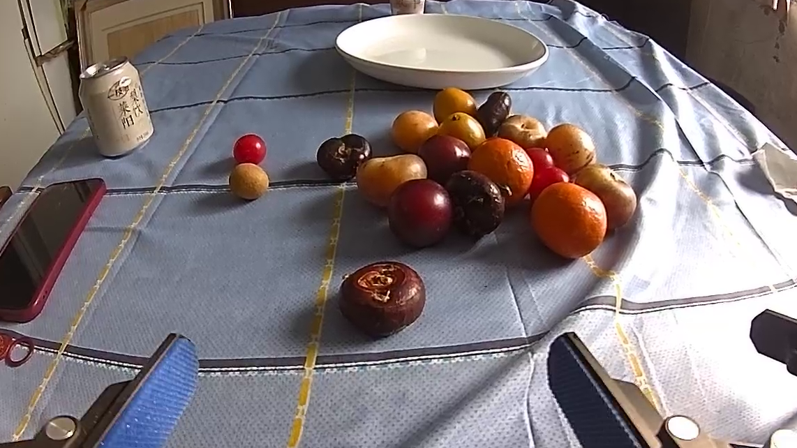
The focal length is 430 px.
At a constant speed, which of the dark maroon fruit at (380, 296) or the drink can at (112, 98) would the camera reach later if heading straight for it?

The drink can.

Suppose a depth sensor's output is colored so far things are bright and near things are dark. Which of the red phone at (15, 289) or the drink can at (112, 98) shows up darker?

The red phone.

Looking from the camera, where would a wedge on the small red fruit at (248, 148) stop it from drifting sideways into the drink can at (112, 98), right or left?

Left.

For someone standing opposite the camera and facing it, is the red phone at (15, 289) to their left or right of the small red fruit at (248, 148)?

Right.

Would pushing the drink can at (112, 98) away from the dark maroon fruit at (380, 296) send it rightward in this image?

No.

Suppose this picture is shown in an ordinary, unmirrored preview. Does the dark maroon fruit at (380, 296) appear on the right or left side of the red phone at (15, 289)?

Right.

